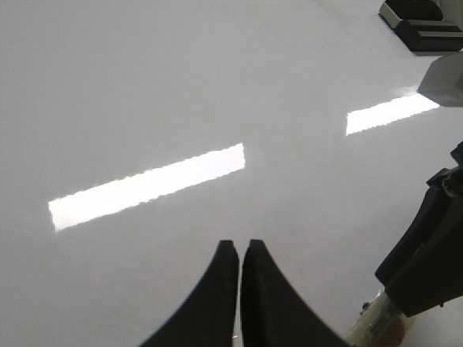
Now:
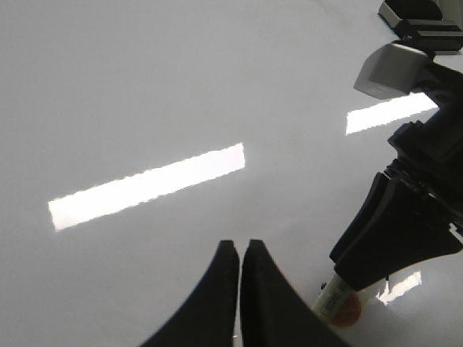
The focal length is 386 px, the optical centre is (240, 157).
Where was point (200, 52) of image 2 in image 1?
[200, 52]
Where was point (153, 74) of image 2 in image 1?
[153, 73]
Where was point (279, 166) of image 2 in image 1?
[280, 166]
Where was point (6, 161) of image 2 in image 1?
[6, 160]
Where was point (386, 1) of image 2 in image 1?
[386, 2]
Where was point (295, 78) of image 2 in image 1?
[295, 78]
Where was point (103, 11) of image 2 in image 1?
[104, 10]
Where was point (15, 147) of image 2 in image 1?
[14, 147]
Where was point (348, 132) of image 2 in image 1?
[348, 132]
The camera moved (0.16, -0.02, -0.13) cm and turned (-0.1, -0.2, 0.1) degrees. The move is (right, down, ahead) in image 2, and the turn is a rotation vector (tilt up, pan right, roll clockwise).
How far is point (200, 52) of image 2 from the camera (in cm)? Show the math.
In image 1: (200, 52)
Lens distortion: small
With the camera's turn undone = (200, 52) rotated by (0.1, 0.2, -0.1) degrees = (201, 51)
Disparity in x = 201 - 200 = 1 px, too small to triangulate
Estimated depth ≈ 46.3 cm
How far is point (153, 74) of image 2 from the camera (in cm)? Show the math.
In image 1: (153, 73)
Lens distortion: small
With the camera's turn undone = (153, 73) rotated by (0.1, 0.2, -0.1) degrees = (154, 73)
Disparity in x = 154 - 153 = 1 px, too small to triangulate
Estimated depth ≈ 41.9 cm
